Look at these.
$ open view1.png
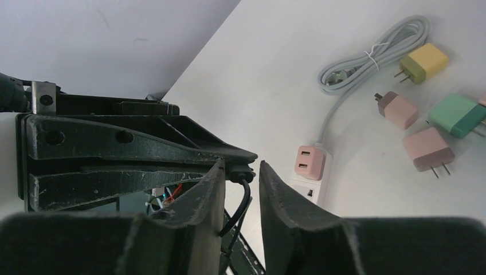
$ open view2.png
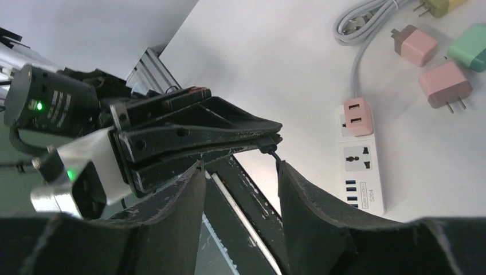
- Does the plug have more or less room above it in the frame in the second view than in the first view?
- less
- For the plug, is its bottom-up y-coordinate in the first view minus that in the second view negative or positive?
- negative
